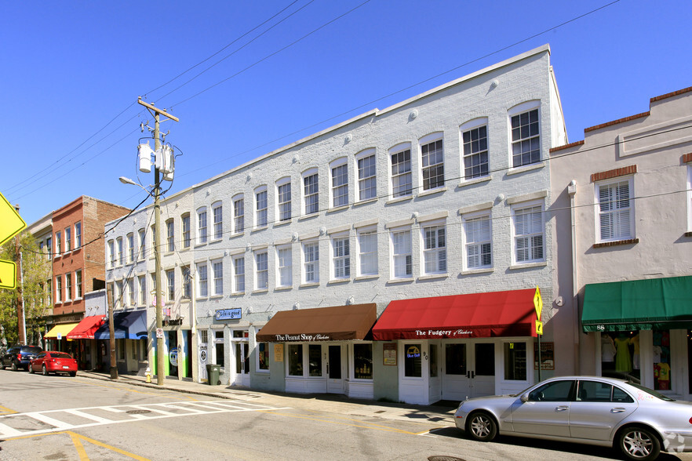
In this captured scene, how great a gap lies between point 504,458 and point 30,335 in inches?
1833

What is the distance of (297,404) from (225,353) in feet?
26.7

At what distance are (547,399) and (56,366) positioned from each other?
30024 millimetres

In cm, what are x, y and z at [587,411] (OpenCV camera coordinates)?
(437, 329, 987)

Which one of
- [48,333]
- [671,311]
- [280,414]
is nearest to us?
[671,311]

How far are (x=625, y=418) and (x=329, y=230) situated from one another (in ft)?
44.8

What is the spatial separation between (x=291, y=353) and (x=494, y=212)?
10.9 meters

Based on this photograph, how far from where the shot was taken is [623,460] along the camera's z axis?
948 centimetres

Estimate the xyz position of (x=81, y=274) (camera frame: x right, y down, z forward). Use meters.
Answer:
(-19.45, 3.26, 40.00)

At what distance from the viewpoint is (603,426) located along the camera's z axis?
9.62 meters

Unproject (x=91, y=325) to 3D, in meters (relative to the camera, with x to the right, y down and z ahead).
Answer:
(-16.73, 6.26, 35.78)

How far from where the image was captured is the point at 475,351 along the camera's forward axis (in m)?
17.0

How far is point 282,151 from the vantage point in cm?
2400

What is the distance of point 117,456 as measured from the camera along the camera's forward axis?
9562 millimetres

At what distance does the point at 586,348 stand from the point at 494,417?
4729 mm

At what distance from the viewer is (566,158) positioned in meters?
15.2

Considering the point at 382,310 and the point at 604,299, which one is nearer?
the point at 604,299

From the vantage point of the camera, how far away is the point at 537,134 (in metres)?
16.0

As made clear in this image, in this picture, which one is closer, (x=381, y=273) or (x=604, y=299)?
(x=604, y=299)

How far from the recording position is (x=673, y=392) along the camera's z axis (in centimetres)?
1323

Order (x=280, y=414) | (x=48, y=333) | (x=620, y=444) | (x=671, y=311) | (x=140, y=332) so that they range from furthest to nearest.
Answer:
(x=48, y=333), (x=140, y=332), (x=280, y=414), (x=671, y=311), (x=620, y=444)

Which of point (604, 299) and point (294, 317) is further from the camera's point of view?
point (294, 317)

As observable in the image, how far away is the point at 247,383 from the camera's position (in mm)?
24641
